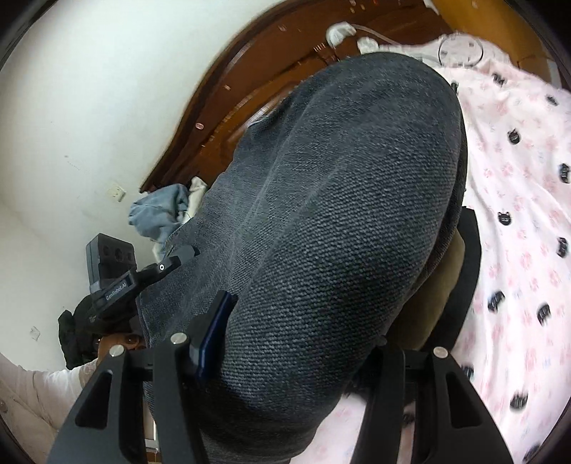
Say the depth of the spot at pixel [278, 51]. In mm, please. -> 607
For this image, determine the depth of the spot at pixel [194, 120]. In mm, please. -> 793
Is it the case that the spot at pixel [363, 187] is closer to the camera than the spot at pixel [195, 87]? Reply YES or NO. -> YES
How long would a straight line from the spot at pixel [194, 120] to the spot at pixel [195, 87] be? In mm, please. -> 159
